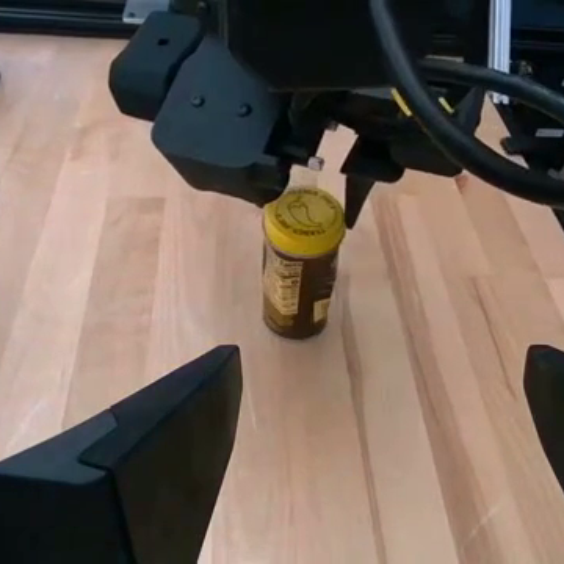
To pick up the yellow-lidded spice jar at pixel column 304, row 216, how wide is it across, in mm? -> About 46 mm
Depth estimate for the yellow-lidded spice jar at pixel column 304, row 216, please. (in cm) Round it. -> About 30 cm
